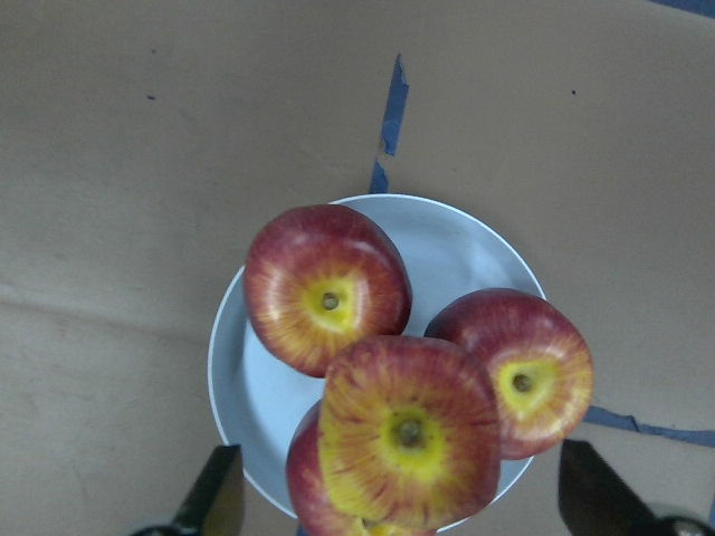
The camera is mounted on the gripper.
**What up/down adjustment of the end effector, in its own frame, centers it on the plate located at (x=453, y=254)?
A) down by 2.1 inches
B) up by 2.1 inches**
B

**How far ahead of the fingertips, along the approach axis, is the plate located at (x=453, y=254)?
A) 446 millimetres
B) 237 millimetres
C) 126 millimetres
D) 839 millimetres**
C

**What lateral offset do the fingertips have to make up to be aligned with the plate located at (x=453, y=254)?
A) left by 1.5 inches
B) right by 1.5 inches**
B

